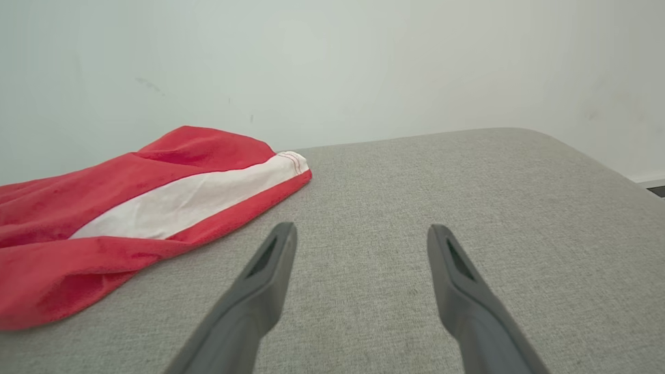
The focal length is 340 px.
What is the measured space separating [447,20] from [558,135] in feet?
1.198

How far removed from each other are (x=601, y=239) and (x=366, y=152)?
251 millimetres

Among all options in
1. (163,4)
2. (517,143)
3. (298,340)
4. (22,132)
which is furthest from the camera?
(22,132)

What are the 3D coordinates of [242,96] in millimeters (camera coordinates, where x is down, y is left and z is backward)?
(-161, 160, -618)

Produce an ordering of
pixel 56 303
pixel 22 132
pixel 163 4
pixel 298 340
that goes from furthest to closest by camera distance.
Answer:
pixel 22 132, pixel 163 4, pixel 56 303, pixel 298 340

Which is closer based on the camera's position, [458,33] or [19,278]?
[19,278]

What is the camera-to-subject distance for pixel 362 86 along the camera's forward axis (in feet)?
2.025

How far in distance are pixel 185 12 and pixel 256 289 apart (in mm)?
595

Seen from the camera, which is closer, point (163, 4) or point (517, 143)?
point (517, 143)

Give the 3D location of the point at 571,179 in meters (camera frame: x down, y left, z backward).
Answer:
(-0.007, -0.237, -0.313)

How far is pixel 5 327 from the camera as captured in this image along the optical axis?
0.203 meters

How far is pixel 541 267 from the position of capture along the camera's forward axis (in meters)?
0.216

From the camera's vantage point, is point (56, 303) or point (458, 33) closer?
point (56, 303)

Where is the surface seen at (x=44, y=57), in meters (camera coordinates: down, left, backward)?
(-0.210, 0.468, -0.569)

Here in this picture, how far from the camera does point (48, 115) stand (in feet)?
2.019

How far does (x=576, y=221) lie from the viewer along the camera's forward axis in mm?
253

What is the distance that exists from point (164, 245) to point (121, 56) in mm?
477

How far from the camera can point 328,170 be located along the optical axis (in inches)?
14.22

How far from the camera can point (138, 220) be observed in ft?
0.808

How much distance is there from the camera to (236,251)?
0.256m

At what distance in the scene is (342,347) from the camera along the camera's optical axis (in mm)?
186

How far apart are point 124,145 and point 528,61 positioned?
0.772 meters

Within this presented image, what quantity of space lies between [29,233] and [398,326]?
0.251 meters
